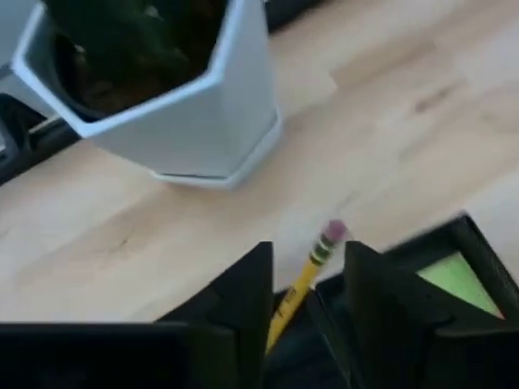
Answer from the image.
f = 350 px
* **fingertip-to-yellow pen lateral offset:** 0.9 centimeters to the right
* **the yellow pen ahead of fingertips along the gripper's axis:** 2.9 centimeters
